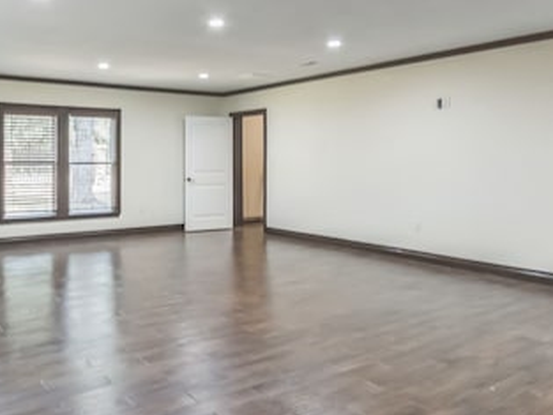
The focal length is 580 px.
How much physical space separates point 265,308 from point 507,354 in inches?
71.6

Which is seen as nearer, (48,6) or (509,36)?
(48,6)

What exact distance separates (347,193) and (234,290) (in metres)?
3.05

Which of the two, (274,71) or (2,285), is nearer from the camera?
(2,285)

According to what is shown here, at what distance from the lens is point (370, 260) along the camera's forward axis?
6982 mm

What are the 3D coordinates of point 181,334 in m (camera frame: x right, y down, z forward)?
(-0.66, 0.88, 3.95)

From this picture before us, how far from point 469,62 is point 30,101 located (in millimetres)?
5780

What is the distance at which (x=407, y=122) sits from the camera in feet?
23.1

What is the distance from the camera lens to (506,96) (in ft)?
19.8

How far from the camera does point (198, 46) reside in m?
5.98

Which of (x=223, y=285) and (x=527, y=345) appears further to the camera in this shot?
(x=223, y=285)

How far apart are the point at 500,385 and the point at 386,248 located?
4.16m

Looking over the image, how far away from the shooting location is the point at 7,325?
4.06 meters

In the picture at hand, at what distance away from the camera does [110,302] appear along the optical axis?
188 inches

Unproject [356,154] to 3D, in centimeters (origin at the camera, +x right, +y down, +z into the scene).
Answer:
(103, -70, 773)

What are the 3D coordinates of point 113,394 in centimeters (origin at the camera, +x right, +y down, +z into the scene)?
(-84, 96, 292)

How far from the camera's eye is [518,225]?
5.99m

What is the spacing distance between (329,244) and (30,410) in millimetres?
5729

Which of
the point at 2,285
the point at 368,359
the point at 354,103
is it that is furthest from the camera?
the point at 354,103

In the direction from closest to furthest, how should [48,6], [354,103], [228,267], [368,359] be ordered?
[368,359] → [48,6] → [228,267] → [354,103]

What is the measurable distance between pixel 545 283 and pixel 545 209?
71 centimetres

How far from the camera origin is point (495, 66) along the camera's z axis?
613 centimetres

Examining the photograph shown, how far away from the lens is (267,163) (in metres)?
9.25
